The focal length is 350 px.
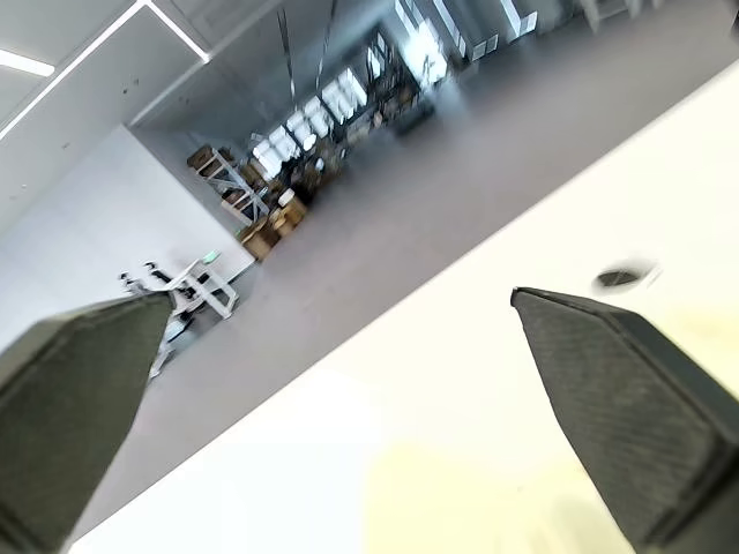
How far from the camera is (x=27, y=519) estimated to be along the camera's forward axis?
0.166 feet

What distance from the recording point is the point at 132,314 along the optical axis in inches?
3.01

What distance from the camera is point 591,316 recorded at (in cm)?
6.5

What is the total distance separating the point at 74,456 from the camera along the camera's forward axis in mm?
60

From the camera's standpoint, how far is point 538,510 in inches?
6.91

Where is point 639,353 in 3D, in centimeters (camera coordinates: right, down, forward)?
(4.3, 1.0, 5.5)

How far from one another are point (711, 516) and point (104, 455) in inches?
3.91

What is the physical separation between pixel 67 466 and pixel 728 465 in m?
0.096

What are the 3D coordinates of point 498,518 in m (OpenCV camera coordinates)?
(0.070, 0.120, 0.185)

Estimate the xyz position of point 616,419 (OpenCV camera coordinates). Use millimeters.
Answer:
(43, 22, 61)

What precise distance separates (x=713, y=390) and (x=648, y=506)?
21 millimetres

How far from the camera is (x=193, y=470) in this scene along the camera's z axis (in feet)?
1.495

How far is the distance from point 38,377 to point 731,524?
9.8cm

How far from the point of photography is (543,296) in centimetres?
8.4

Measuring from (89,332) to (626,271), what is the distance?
299 millimetres

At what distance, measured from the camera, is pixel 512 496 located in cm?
18.9

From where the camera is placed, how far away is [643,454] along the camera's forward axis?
0.180ft
